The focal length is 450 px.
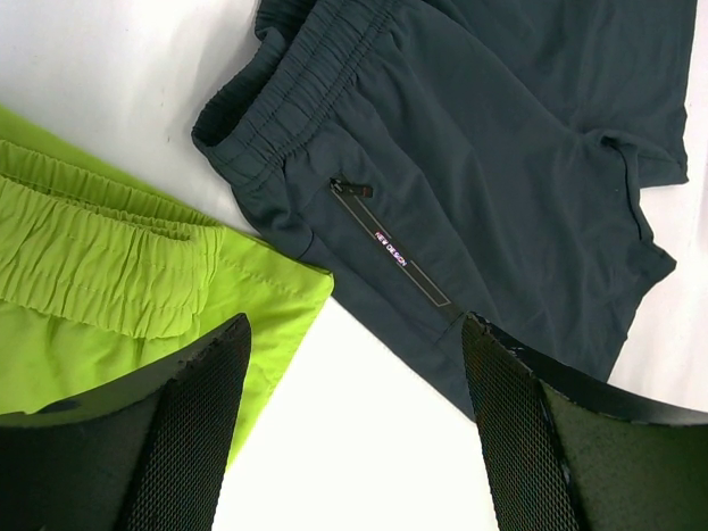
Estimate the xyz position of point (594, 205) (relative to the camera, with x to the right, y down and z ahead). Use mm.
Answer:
(239, -60, 432)

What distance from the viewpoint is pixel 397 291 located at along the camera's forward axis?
0.321 meters

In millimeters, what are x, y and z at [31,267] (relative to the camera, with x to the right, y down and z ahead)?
(-129, 1, 175)

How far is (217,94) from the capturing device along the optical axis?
235 mm

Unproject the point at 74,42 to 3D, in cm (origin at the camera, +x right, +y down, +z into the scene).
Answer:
(-13.6, -10.8, 21.2)

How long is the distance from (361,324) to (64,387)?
183 mm

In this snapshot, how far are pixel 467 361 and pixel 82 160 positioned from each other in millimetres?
199

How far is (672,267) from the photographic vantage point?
0.488 meters

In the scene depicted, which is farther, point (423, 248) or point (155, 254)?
point (423, 248)

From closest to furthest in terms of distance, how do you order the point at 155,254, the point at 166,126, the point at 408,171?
the point at 155,254
the point at 166,126
the point at 408,171

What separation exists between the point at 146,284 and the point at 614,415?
182 millimetres

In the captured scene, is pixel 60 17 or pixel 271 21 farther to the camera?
pixel 271 21

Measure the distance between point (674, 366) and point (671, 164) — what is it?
0.268 metres

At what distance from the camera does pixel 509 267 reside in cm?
37.5

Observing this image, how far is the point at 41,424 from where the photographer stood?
56 mm

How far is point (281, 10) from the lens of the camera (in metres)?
0.259

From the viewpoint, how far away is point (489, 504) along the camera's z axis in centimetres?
40.8

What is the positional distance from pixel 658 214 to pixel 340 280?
17.31 inches

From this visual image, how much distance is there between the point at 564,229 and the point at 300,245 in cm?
27.5

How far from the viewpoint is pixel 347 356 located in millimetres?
313

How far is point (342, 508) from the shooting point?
32.1cm

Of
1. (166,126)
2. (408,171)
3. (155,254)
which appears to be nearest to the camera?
(155,254)
